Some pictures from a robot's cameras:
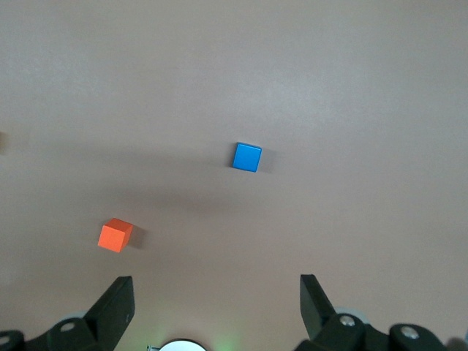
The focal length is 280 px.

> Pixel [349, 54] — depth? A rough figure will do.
about 571 millimetres
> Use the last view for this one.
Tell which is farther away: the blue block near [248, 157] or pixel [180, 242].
pixel [180, 242]
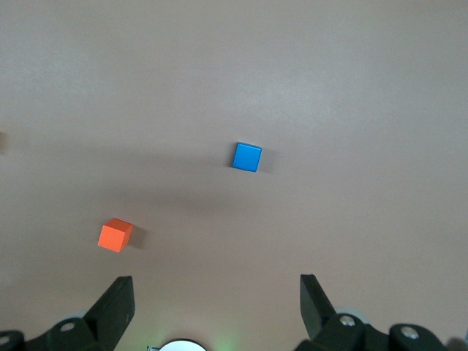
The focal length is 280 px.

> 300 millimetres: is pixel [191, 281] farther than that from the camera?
yes
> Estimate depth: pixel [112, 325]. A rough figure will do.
about 123 millimetres
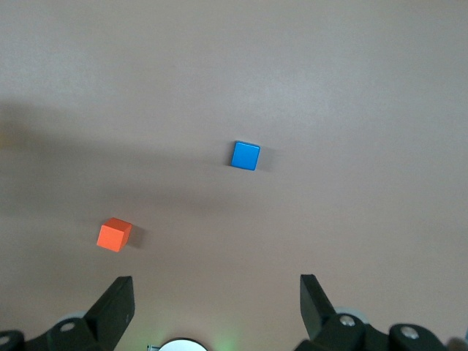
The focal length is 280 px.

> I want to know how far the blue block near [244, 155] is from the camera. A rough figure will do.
about 569 millimetres
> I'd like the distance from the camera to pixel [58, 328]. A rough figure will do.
about 102 millimetres
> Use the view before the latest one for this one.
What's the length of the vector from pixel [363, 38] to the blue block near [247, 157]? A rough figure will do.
about 334 millimetres
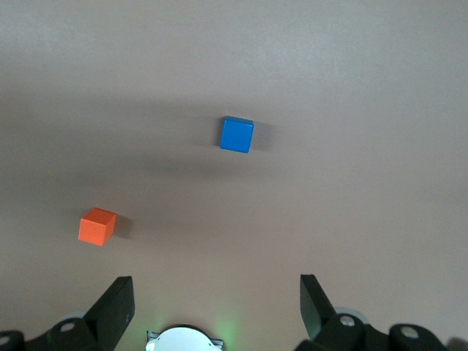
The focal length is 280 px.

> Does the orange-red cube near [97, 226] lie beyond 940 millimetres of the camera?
no
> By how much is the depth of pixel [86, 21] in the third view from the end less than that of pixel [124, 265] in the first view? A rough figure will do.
104 millimetres
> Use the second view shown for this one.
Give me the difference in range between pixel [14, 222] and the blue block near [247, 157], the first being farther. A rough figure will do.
about 86 millimetres
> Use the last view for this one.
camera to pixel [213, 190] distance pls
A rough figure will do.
about 559 millimetres
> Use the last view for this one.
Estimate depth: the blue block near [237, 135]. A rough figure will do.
about 475 millimetres
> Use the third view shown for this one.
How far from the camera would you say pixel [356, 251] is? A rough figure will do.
about 652 millimetres
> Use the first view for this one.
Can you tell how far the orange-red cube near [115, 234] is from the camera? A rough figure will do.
about 604 millimetres
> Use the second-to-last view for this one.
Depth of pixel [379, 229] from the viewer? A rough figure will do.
about 640 millimetres
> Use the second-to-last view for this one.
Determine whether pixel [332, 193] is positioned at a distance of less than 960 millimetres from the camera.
yes
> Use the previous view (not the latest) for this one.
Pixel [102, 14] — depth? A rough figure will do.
about 563 millimetres
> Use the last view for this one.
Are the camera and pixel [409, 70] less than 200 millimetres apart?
no
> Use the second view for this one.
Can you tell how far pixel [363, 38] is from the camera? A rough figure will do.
about 564 millimetres
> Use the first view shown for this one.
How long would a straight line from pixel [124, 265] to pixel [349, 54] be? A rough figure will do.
about 685 millimetres
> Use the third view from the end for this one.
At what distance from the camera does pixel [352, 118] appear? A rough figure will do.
about 596 millimetres
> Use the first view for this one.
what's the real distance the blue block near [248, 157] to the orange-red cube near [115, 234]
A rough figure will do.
about 327 millimetres
